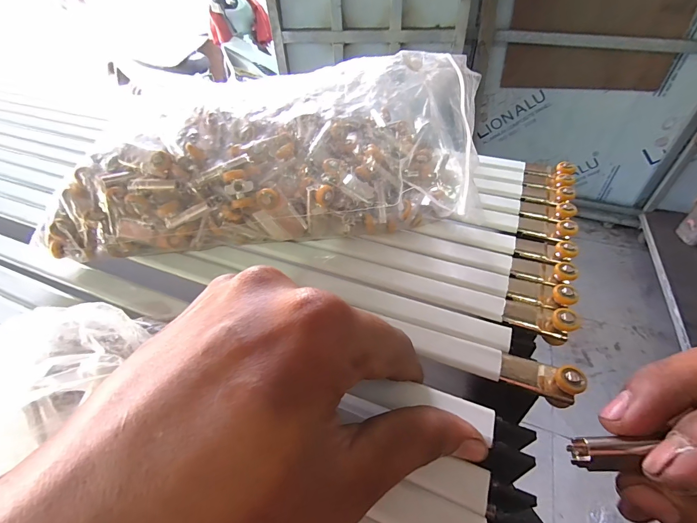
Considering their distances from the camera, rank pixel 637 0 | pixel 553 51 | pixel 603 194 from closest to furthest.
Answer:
pixel 637 0, pixel 553 51, pixel 603 194

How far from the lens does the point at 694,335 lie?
42.47 inches

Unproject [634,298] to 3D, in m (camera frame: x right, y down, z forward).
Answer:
(1.206, 0.156, 1.373)

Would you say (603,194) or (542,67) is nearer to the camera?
(542,67)

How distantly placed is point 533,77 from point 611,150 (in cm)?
50.5

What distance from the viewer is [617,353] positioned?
1.234 m

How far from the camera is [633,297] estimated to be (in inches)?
54.20

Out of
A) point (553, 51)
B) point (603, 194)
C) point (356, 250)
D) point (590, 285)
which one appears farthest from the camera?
point (603, 194)

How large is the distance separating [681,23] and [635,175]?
62.2cm

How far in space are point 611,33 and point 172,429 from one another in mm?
1742

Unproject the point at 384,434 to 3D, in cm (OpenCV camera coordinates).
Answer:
(1.3, 6.1, 11.8)

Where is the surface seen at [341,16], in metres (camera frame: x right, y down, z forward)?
(-0.021, -0.843, 1.168)

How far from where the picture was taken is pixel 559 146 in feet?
5.135

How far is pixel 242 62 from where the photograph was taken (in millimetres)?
1641

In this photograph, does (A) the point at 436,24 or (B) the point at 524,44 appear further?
(B) the point at 524,44

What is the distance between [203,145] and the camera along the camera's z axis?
205mm

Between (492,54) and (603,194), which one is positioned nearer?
(492,54)

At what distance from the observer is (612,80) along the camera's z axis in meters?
1.289

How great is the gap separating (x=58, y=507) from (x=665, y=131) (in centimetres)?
193.6

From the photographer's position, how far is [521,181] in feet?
0.857

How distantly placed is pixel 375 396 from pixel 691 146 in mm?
1811

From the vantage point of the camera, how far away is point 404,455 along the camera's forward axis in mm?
117

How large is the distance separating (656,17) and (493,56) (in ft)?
1.735
